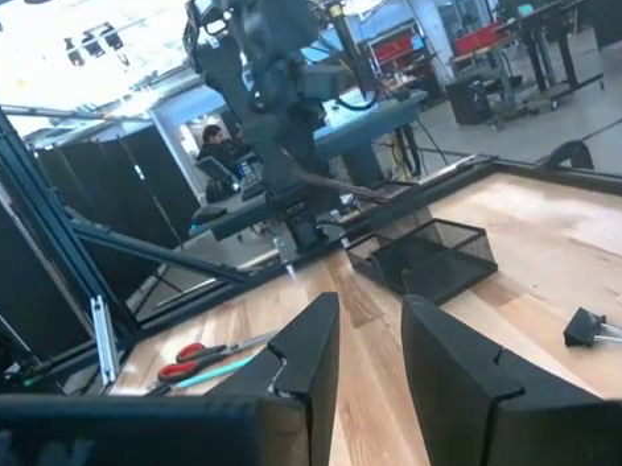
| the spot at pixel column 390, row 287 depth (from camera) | 53.2 cm |
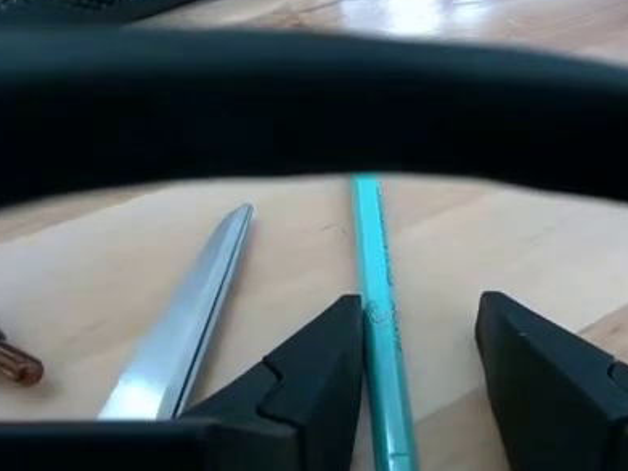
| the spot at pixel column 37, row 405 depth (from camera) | 9.3 cm |
